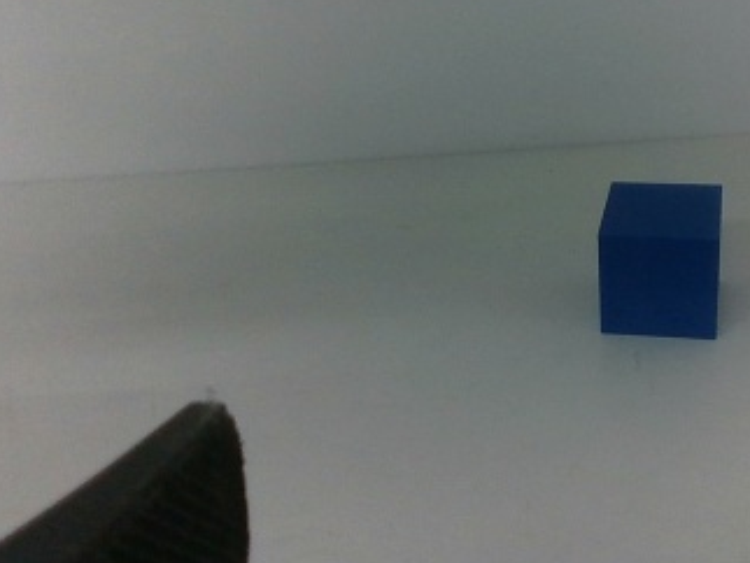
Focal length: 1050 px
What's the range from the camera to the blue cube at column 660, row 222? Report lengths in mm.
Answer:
448 millimeters.
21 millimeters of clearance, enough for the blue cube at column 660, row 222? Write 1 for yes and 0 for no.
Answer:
0
